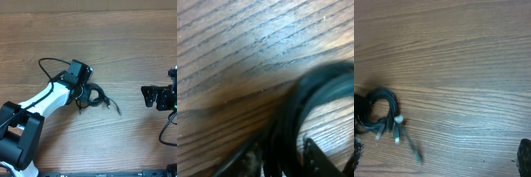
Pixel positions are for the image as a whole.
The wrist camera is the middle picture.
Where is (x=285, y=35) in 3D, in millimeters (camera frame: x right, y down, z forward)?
(13, -35, 103)

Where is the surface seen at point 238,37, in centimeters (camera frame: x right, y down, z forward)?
(-1.7, -3.2, 10.3)

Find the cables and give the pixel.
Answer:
[349,80]

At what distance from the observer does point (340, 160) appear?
11.0 cm

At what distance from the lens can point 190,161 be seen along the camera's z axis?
0.360ft

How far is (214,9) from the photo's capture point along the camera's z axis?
0.102m

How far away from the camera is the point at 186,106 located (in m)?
0.107

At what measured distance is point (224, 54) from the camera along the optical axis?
0.104 meters

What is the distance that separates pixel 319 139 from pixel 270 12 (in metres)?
0.092

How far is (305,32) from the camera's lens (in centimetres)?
10.3

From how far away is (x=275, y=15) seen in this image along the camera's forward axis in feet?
0.334

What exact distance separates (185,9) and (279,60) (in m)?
0.064

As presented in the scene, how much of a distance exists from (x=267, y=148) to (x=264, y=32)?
0.245 ft

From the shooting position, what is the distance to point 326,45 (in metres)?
0.103
